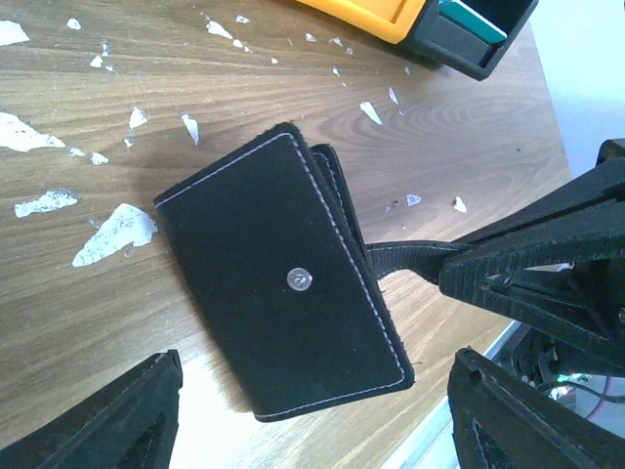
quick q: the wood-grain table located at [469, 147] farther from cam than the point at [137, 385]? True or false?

true

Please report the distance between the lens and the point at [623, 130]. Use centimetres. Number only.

52.6

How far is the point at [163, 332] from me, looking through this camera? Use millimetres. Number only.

158

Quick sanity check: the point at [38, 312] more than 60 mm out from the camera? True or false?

true

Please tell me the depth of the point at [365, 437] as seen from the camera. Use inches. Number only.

8.7

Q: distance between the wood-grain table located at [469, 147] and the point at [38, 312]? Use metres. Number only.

0.347

